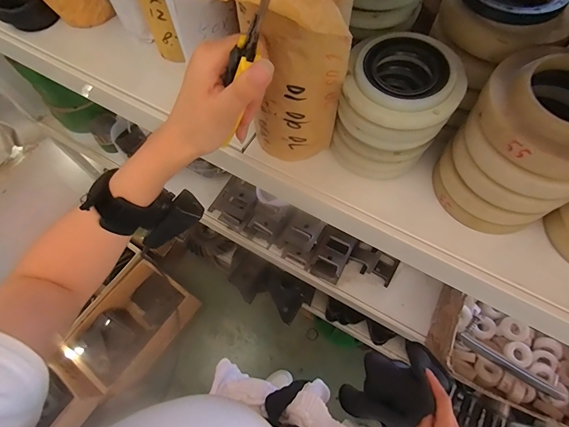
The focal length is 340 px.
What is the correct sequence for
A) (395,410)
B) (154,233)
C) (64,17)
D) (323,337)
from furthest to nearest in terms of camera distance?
(323,337) → (64,17) → (395,410) → (154,233)

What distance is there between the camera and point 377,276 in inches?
26.79

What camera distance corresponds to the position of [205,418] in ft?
0.743

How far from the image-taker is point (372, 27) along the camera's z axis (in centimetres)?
30.2

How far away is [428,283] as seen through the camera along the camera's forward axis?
664 millimetres

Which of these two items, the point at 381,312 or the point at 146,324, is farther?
the point at 146,324

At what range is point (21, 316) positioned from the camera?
262mm

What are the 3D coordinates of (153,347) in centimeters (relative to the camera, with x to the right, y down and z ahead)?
(-45.3, 46.2, 116.9)

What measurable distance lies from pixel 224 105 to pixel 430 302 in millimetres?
587

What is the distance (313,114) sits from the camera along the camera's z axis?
321 mm

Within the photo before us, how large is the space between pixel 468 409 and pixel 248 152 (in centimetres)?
87.0

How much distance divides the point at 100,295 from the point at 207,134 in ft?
3.787

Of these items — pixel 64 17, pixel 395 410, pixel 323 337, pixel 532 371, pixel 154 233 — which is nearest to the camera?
pixel 154 233

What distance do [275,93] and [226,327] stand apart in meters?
1.236

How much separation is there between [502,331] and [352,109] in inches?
21.06

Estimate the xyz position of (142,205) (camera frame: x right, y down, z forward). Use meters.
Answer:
(-0.128, -0.008, 0.306)

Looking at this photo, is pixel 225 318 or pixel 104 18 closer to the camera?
pixel 104 18

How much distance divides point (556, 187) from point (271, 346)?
3.845ft

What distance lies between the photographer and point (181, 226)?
348 millimetres

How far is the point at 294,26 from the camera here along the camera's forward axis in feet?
0.759

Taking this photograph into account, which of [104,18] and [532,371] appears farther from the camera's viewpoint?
[532,371]

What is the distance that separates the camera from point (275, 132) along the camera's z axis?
1.140ft

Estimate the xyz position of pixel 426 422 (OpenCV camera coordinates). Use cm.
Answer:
(16.1, 23.7, 38.4)
